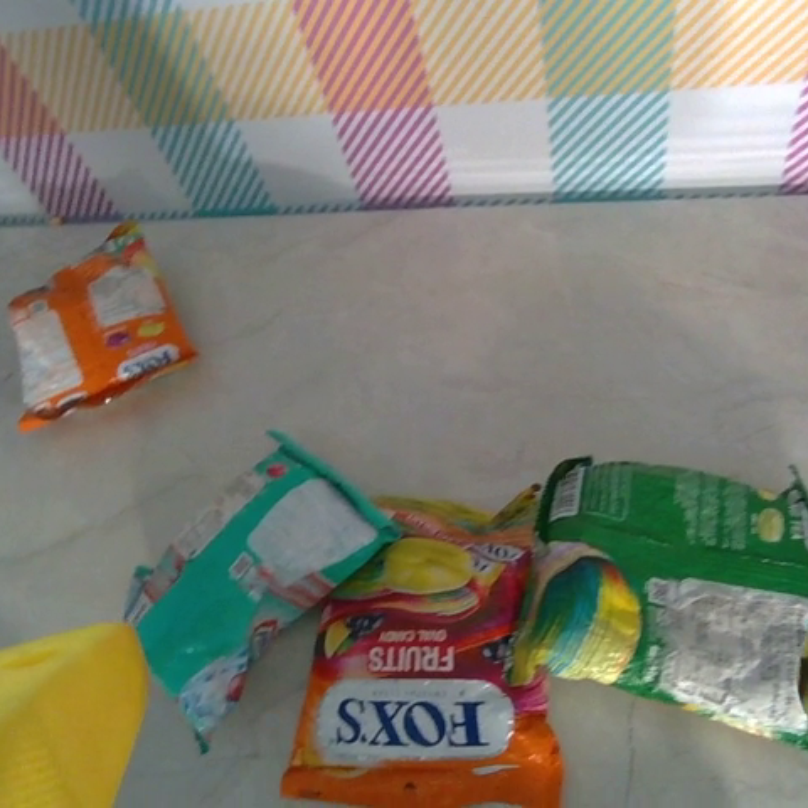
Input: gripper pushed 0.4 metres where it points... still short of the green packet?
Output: No.
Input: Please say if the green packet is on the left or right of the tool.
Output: Going by the photo, right.
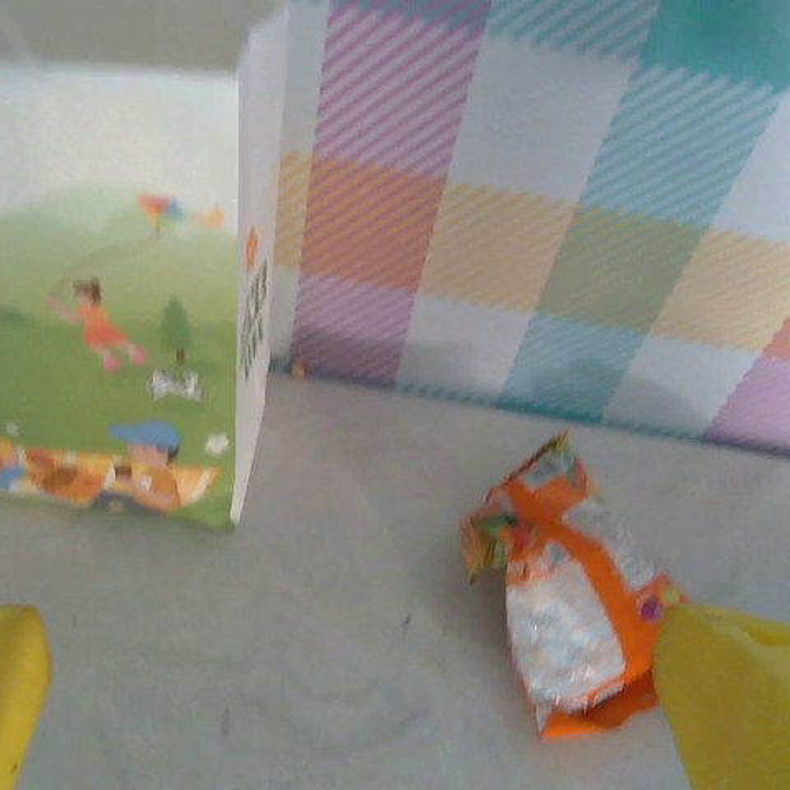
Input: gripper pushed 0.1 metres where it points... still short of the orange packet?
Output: Yes.
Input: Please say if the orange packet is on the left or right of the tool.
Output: Going by the photo, right.
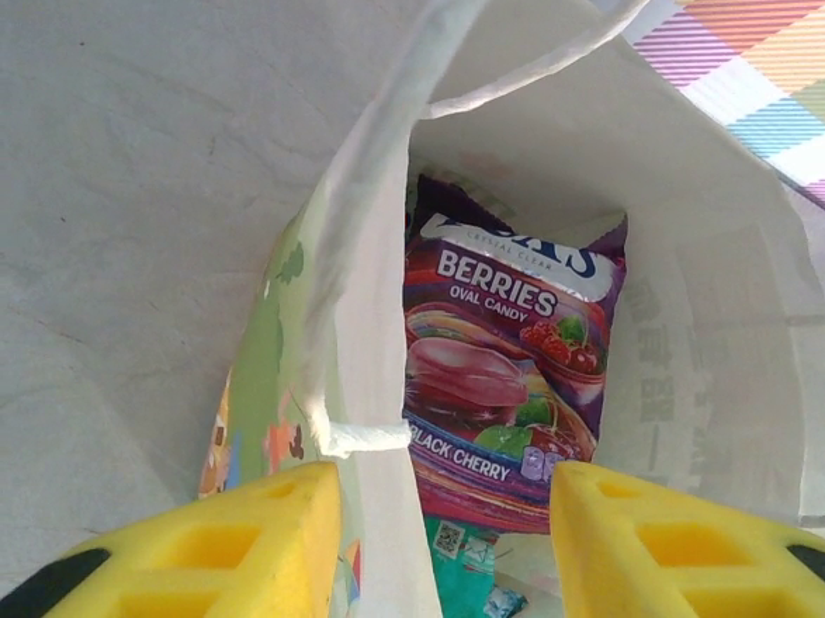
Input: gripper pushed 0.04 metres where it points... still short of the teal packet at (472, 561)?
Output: Yes.
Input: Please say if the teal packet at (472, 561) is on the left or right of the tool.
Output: Going by the photo, right.
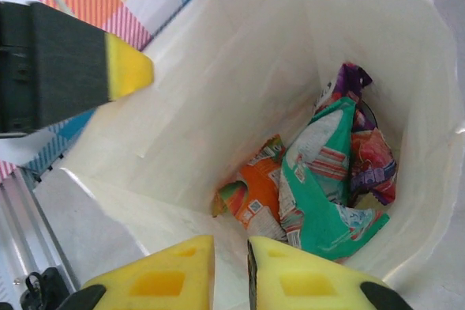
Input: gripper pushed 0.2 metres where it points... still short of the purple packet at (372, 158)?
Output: No.
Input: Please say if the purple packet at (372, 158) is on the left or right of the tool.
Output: Going by the photo, right.
